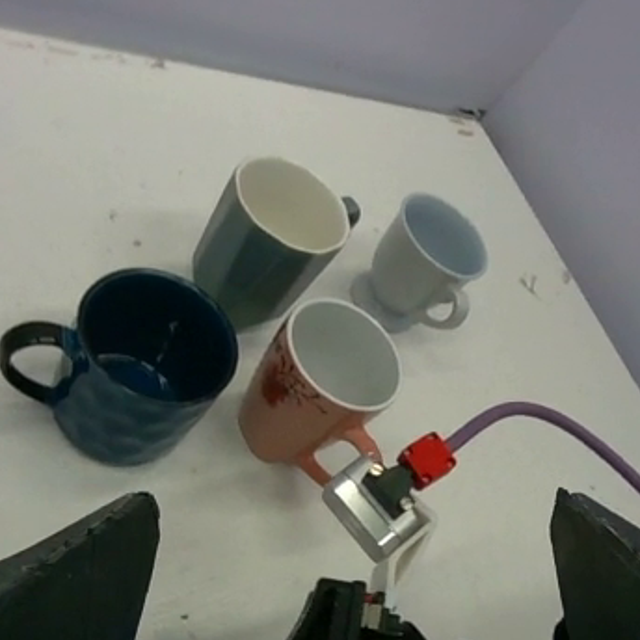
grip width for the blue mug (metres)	0.109
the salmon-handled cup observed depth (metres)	0.477
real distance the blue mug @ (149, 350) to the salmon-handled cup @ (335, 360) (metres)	0.118
